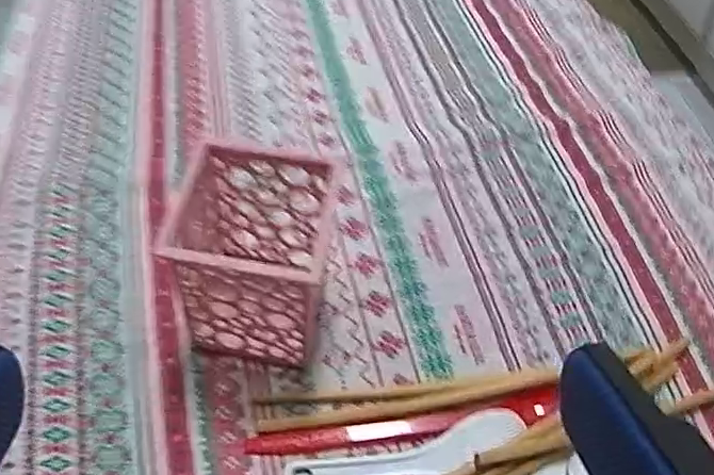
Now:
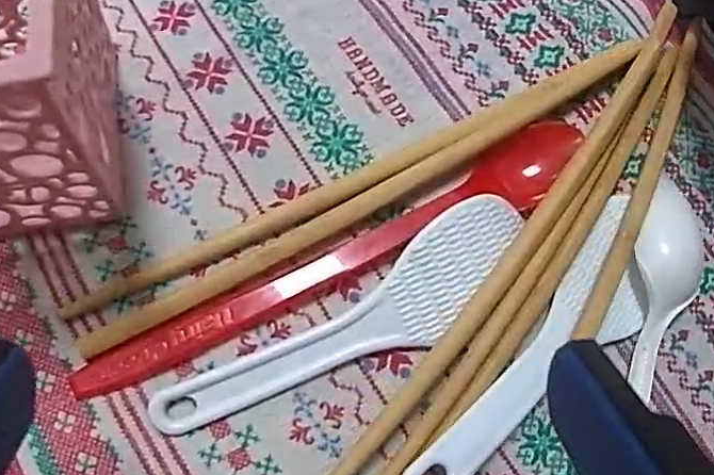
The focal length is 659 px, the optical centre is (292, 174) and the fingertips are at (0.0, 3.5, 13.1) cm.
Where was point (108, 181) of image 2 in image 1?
[307, 344]
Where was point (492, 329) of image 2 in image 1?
out of view
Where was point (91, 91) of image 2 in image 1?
[317, 294]
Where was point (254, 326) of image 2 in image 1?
[358, 445]
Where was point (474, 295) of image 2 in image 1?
[482, 461]
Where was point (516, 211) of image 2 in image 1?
[523, 425]
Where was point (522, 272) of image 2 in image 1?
[513, 455]
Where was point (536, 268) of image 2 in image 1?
[521, 455]
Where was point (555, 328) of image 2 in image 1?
out of view
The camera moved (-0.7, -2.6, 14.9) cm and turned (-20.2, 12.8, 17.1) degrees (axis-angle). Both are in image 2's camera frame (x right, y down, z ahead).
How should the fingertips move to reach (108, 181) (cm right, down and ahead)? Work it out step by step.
Same point in image 1: (307, 344)
Lens distortion: too large to triangulate
Depth ≈ 17.2 cm
Right of the camera = (x − centre x) × depth ÷ focal length = (108 − 292) × 17.2 ÷ 659 = -4.8 cm
Down from the camera = (y − centre y) × depth ÷ focal length = (181 − 174) × 17.2 ÷ 659 = 0.2 cm
From the fingertips = (right, down, depth) − fingertips = (-4.8, 0.2, 17.2) − (0.0, 3.5, 13.1) = (-4.8, -3.3, 4.1) cm
Between the fingers? no
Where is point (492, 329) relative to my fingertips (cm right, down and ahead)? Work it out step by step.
Same point in image 1: out of view, so can't triangulate
Depth ≈ 17.5 cm
Right of the camera ≈ 5.6 cm
Down from the camera ≈ 4.4 cm
From the fingertips = (right, down, depth) − fingertips = (5.6, 4.4, 17.5) − (0.0, 3.5, 13.1) = (5.6, 0.9, 4.4) cm
Between the fingers? no
